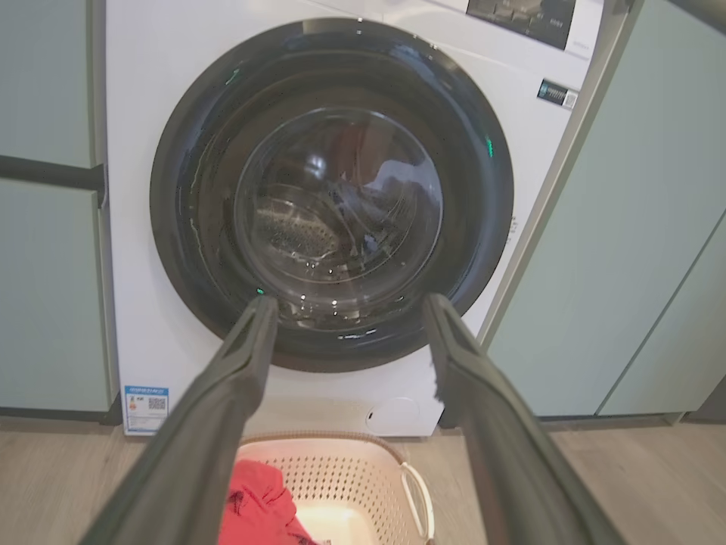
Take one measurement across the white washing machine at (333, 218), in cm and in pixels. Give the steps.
Actual size ≈ 59.4 cm
Edges: (110, 218), (525, 218)
Size in the image = 525 - 110 = 415 px
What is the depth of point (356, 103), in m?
0.463
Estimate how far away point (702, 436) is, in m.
1.074
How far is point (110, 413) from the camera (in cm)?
63.8
